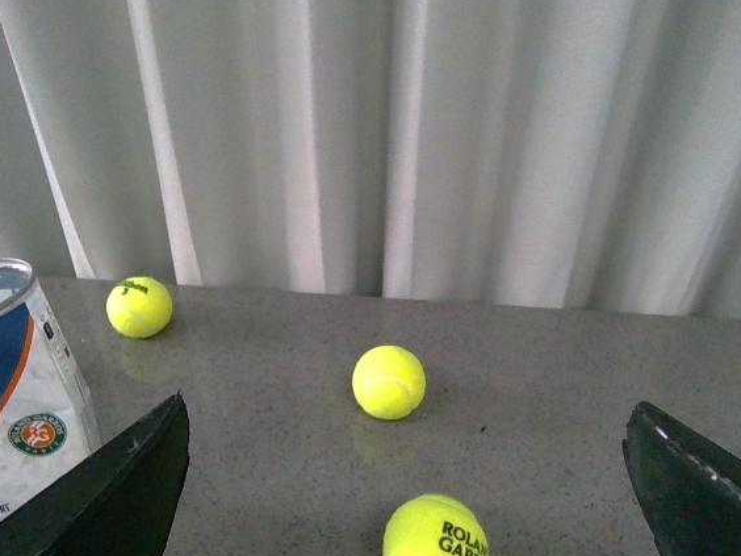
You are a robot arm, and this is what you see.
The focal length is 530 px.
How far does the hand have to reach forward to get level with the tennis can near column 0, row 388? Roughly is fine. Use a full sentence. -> Only counting the approach direction, the tennis can near column 0, row 388 is forward of the fingertip plane by 12 cm.
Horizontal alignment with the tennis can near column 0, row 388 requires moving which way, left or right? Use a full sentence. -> In this image, the tennis can near column 0, row 388 sits on the gripper's left.
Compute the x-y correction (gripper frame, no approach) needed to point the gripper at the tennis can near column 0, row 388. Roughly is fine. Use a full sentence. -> The in-plane displacement from the gripper axis to the tennis can near column 0, row 388 amounts to 19 cm to the left and 10 cm down.
